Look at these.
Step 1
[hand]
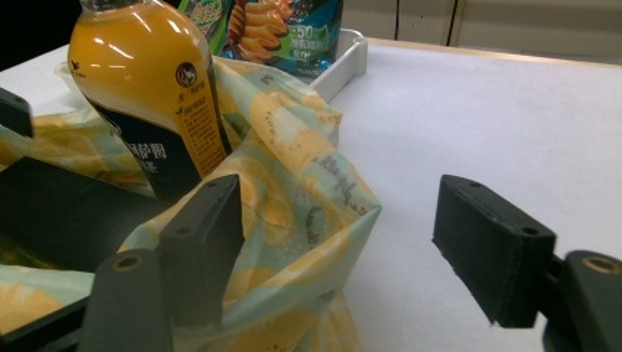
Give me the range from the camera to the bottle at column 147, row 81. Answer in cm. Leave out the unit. 13
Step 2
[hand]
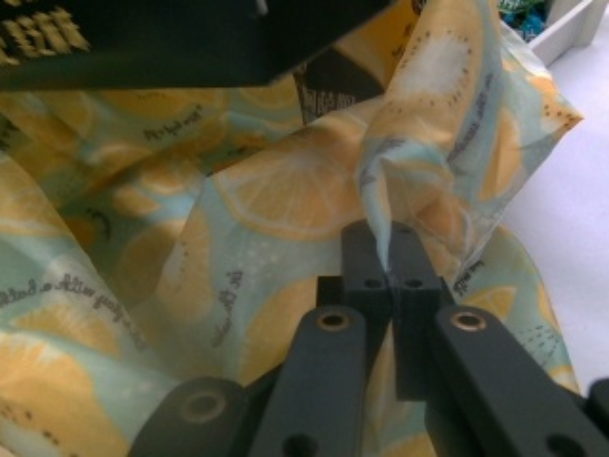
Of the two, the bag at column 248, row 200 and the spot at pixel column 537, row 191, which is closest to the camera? bag at column 248, row 200
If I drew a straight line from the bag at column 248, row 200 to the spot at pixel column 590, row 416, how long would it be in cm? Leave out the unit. 9
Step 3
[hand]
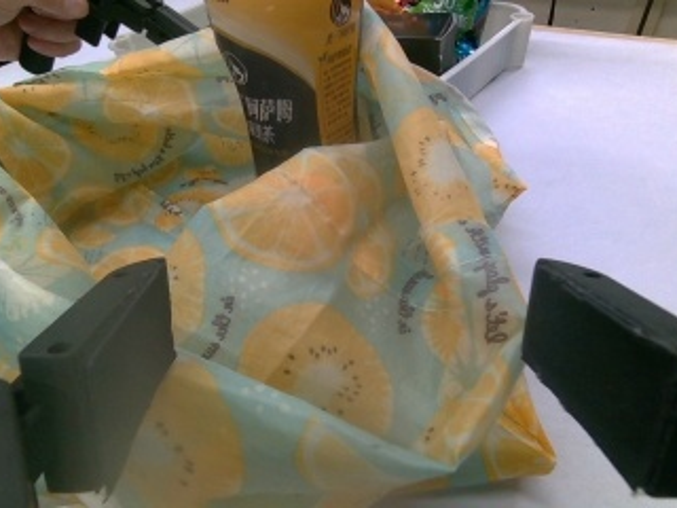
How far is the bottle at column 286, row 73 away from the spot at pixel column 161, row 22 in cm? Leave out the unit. 22
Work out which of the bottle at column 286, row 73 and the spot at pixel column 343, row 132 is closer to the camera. bottle at column 286, row 73
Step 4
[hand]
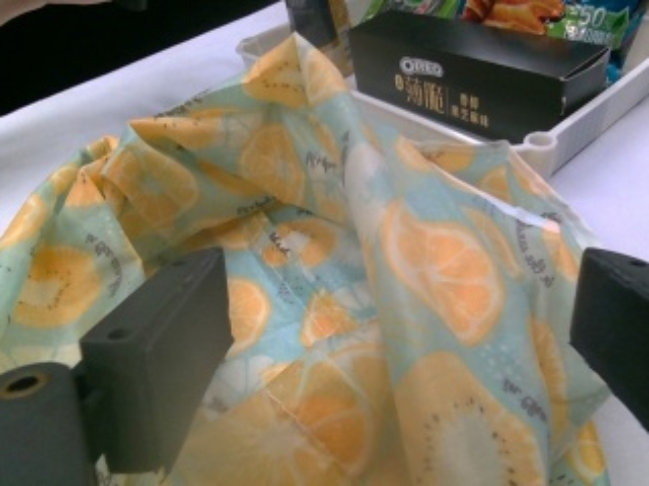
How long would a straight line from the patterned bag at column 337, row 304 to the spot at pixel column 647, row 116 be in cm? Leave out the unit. 25
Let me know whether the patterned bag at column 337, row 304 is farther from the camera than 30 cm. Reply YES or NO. NO.
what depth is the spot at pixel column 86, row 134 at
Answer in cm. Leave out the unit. 45
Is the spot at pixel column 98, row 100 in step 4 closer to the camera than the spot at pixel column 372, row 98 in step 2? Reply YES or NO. NO.
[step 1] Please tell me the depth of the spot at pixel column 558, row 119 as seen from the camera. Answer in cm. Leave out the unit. 27
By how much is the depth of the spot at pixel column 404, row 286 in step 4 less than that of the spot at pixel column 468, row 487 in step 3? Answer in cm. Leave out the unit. 7
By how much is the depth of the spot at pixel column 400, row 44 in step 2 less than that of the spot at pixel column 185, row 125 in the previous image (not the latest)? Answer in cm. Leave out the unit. 12
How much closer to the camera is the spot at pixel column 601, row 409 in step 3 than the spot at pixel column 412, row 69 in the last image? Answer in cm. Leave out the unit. 23
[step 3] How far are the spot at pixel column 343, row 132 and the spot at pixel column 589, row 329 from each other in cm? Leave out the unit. 14
